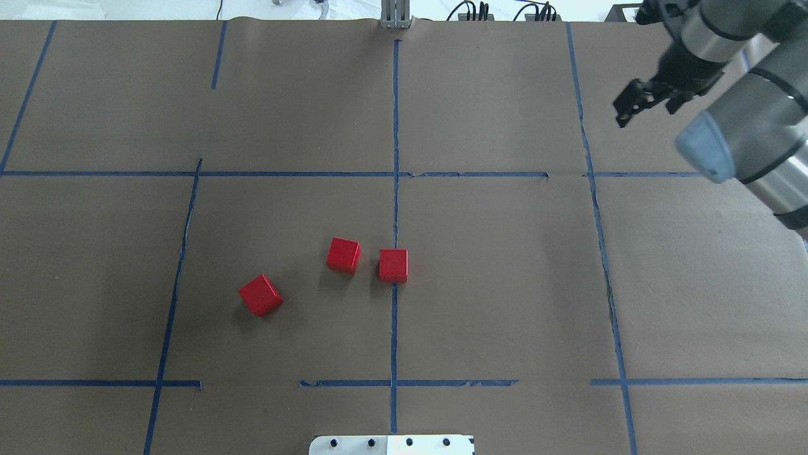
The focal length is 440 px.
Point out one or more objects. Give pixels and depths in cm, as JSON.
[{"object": "aluminium profile post", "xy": [395, 14], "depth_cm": 99.2}]
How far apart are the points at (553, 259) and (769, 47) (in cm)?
76.2
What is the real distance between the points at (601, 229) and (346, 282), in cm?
50.3
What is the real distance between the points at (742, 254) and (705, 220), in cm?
9.0
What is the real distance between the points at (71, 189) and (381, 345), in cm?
69.3
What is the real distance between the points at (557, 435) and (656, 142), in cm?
62.5
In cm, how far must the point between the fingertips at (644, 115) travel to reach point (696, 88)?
12.7
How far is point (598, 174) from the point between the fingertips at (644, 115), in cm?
18.6
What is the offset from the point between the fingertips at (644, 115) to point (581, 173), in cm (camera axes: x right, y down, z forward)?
-3.5, 7.4, 17.1
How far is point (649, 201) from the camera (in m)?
0.89
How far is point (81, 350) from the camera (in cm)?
76.7
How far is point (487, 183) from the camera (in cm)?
89.2
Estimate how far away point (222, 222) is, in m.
0.86
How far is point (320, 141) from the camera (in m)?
0.93
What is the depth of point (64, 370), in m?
0.76
